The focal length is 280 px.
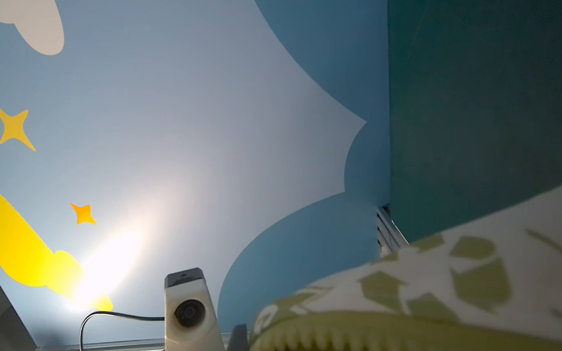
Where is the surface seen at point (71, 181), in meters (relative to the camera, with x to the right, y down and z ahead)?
(-0.448, 0.012, 0.537)

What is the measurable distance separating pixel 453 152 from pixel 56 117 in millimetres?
640

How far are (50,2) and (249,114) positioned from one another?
38.0 centimetres

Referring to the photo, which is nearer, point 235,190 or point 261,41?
point 261,41

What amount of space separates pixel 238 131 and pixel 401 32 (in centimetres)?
28.5

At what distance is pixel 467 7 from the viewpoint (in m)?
0.25

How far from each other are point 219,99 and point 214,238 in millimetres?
279

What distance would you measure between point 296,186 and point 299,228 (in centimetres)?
9.3

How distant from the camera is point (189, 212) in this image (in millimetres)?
572

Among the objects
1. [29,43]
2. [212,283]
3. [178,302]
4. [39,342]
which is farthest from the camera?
[39,342]

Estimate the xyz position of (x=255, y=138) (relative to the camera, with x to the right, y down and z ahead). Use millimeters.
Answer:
(-51, -65, 521)

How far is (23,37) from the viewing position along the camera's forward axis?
43.8cm

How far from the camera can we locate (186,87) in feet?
1.58

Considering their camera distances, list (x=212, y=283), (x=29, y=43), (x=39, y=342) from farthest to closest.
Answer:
(x=39, y=342)
(x=212, y=283)
(x=29, y=43)

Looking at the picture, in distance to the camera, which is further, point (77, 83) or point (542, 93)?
point (77, 83)

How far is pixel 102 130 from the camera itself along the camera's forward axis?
1.646 feet

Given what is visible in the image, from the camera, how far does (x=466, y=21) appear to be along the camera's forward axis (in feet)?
0.84

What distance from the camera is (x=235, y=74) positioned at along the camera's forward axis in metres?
0.48

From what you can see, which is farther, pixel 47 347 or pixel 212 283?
pixel 47 347

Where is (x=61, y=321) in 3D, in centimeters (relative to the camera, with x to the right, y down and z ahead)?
(-59.9, 37.2, 67.8)

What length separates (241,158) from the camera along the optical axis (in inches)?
21.04

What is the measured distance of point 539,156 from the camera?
205 millimetres

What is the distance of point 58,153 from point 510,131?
0.69 metres
